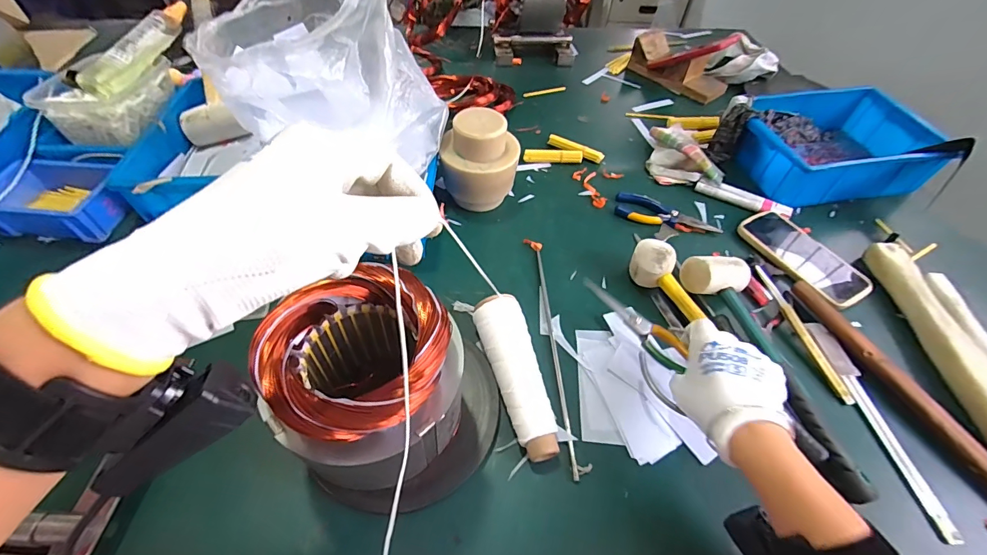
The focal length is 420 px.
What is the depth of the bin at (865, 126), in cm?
69.2
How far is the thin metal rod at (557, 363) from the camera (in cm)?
48.8
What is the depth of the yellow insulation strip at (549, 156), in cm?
70.9
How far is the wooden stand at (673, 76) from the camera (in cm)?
89.1
